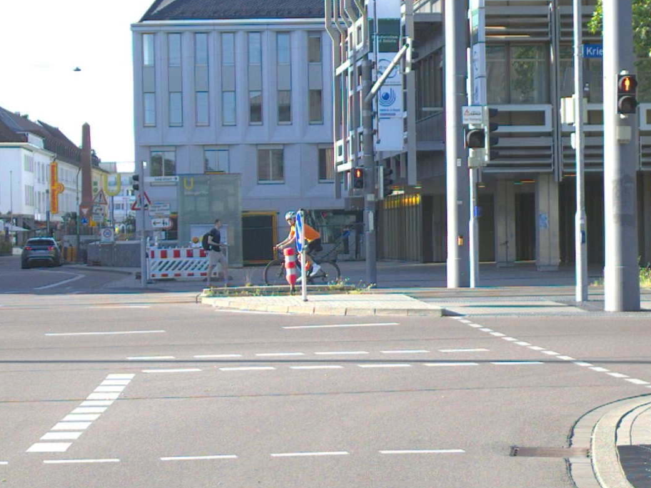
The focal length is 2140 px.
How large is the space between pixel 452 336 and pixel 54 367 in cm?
574

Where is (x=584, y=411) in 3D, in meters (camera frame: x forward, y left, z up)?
(16.45, -1.99, -1.28)

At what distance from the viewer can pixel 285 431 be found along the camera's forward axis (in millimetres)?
14882

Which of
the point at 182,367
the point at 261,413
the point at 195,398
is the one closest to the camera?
the point at 261,413

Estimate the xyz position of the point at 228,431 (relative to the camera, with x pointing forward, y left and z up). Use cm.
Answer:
(1490, 67, -130)

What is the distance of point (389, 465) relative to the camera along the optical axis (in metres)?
13.0

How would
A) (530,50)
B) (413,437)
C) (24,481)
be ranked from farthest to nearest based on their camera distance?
(530,50) → (413,437) → (24,481)

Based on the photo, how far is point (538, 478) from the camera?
40.1 feet

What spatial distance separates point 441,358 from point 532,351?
139 cm

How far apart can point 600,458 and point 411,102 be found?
176 ft

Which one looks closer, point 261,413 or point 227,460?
point 227,460

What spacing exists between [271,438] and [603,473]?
2665 mm

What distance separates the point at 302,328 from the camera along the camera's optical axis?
2661 centimetres

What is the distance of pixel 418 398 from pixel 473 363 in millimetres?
3966

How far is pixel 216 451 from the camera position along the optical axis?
1369 centimetres

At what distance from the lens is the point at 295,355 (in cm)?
2275

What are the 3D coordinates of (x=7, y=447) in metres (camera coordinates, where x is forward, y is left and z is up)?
(13.95, 2.07, -1.31)

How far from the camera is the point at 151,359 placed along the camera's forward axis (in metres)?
22.2

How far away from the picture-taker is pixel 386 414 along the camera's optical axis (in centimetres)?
1615

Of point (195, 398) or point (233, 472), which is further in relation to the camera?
point (195, 398)

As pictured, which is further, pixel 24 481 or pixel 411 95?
pixel 411 95

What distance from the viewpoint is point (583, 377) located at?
19.6 meters

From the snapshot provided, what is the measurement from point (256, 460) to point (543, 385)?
6180 mm
